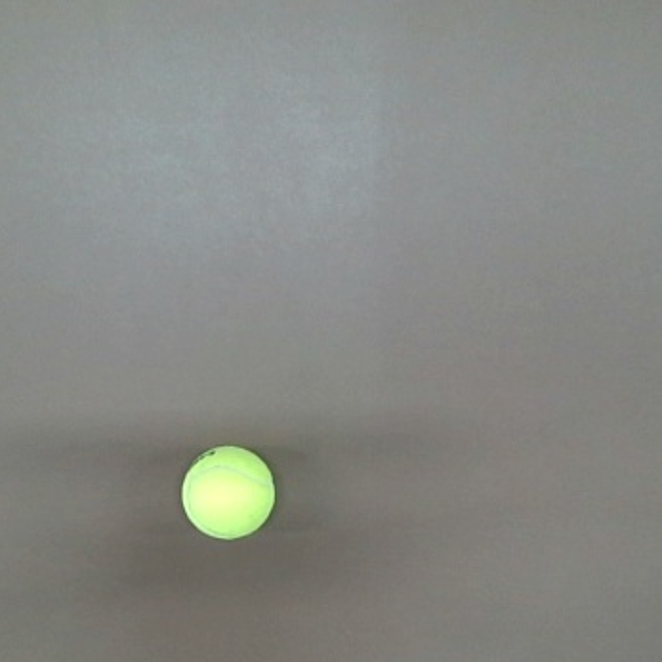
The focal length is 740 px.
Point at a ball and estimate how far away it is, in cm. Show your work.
Position in the image: (226, 483)
Opposite edges: (182, 493), (273, 493)
Apparent size = 273 - 182 = 91 px
Actual size ≈ 6.4 cm
Depth = focal length × actual size / apparent size = 740 × 6.4 / 91 = 52.0 cm
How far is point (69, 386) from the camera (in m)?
0.538
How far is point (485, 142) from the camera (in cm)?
51.4
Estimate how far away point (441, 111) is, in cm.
50.8
